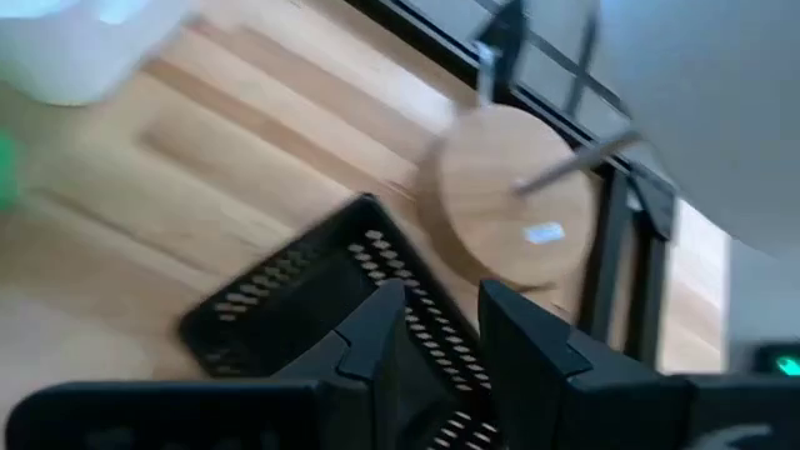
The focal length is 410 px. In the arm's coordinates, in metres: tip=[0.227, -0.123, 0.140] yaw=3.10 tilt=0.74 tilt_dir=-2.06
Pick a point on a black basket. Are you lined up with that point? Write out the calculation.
Black basket: at (300, 311)
Going straight down, the gripper lands at: (327, 325)
Error right in the picture ≈ -0.017 m
Error up in the picture ≈ 0.007 m
Picture right, in the arm's axes = (cos(yaw), sin(yaw)) = (cos(3.10), sin(3.10)) = (-0.999, 0.042)
Picture up, in the arm's axes = (-sin(yaw), cos(yaw)) = (-0.042, -0.999)
Move = error right × picture right + error up × picture up = -0.017 × (-0.999, 0.042) + 0.007 × (-0.042, -0.999) = (0.017, -0.008) m
Target = tip + move = (0.227, -0.123) + (0.017, -0.008) = (0.244, -0.131) m
Length of the move = √(0.017² + (-0.008)²) = 0.019 m
Lined up (within 0.02 m)? 0.019 < 0.02, so yes
